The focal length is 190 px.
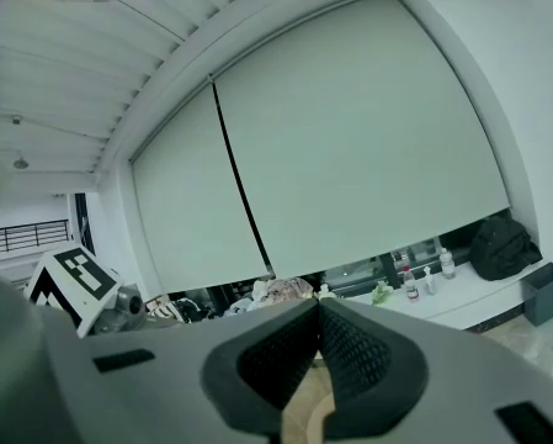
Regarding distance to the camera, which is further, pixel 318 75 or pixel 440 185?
pixel 318 75

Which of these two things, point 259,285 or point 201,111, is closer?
point 259,285

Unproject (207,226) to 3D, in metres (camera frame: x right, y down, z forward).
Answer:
(-0.634, 0.043, 1.723)

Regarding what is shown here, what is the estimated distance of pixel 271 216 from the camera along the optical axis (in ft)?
4.56

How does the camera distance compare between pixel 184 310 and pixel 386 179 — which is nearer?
pixel 386 179

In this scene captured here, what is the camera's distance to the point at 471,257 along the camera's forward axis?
753mm

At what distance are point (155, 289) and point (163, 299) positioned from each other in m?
0.17

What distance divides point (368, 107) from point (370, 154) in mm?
316

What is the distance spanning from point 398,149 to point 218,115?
1493 millimetres

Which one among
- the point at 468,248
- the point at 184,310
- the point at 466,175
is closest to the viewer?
the point at 466,175

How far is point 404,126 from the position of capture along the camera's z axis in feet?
2.83

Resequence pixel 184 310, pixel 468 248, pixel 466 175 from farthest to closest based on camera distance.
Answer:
pixel 184 310
pixel 468 248
pixel 466 175

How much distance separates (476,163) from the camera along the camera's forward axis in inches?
26.50

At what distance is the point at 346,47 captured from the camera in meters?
0.93

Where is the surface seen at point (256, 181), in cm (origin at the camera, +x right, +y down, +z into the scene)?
(-15.4, -30.2, 141.1)

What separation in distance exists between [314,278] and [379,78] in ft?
5.41

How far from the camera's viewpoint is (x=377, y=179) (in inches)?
39.17

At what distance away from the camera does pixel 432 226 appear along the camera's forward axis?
86.6cm

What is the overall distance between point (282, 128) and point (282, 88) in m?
0.33

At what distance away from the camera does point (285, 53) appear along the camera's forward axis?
3.805 feet

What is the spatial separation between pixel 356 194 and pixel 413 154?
0.43 meters

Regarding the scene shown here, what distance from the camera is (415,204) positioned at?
2.961ft

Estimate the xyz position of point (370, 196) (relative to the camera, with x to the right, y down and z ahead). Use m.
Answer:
(0.570, -0.153, 1.032)
